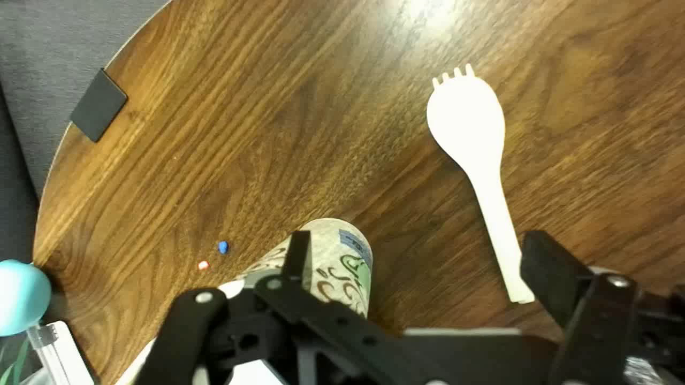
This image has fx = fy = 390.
Which of the point at (542, 145) or the point at (449, 358) is the shorter distance from the camera?
The point at (449, 358)
Which of the point at (375, 291) or the point at (496, 153) is the shorter distance from the camera?
The point at (496, 153)
Which of the point at (416, 267) or the point at (160, 312) is the shorter distance from the camera?
The point at (416, 267)
Determine whether the point at (634, 93) is positioned at a distance of less than 13 cm from the camera. Answer yes or no.
No
How far is the point at (634, 93) away from the point at (160, 312)? Roughly is fine.
38 cm
